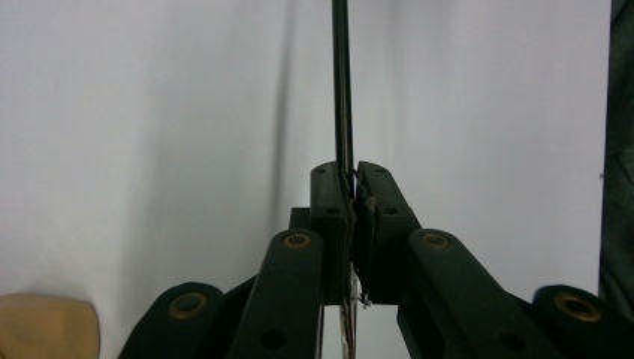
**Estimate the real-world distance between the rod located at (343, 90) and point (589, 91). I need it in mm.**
186

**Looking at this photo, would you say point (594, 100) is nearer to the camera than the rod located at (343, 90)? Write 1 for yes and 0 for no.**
0

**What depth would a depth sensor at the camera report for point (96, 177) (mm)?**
196

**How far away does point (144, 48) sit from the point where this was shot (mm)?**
198

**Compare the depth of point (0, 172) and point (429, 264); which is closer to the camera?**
point (429, 264)

